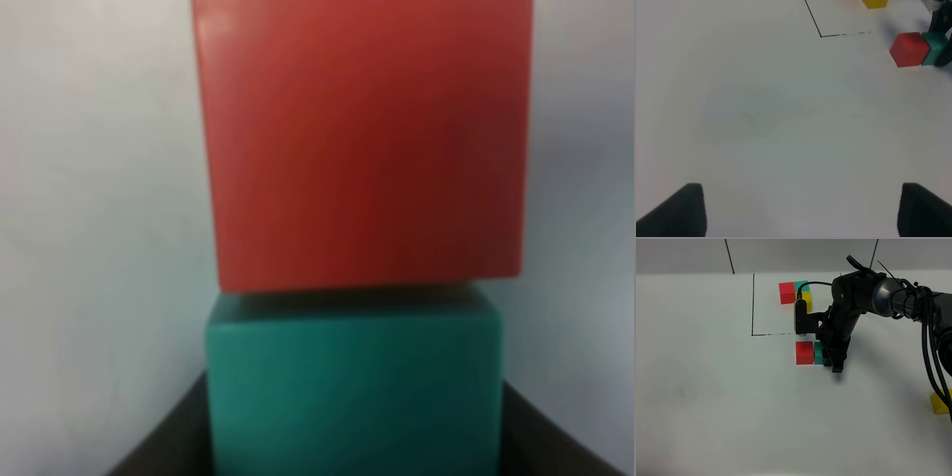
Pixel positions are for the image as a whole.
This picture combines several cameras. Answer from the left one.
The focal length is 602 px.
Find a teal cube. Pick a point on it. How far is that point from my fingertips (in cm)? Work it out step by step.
Where the fingertips would meet: at (331, 389), depth: about 12.0 cm
Teal cube: at (352, 392), depth: about 9.5 cm
Ahead = object depth - fingertip depth = 9.5 - 12.0 = -2.5 cm
Right of the fingertips: about 0.3 cm
Down from the fingertips: about -0.6 cm
Total distance = sqrt(ahead^2 + right^2 + down^2) = sqrt((-2.5)^2 + 0.3^2 + (-0.6)^2) = 2.6 cm
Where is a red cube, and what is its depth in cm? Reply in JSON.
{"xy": [361, 139], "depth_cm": 8.7}
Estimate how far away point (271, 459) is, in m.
0.097
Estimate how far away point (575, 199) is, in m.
0.123
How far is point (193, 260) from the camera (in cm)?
12.1
